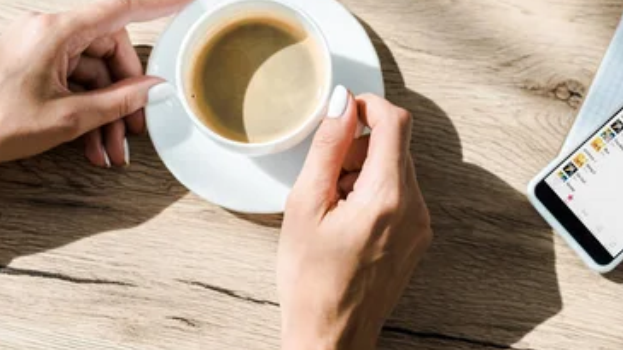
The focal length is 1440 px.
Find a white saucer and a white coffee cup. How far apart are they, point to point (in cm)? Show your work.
White saucer: at (227, 164), depth ≈ 83.6 cm
White coffee cup: at (231, 17), depth ≈ 84.2 cm
Gap across the image ≈ 8.6 cm
Depth gap = 84.2 − 83.6 = 0.6 cm
Straight-line distance = √(gap across the image² + depth gap²) = √(8.6² + 0.6²) = 8.6 cm
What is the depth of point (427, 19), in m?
0.89
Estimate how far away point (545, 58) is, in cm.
88.7
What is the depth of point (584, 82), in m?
0.89
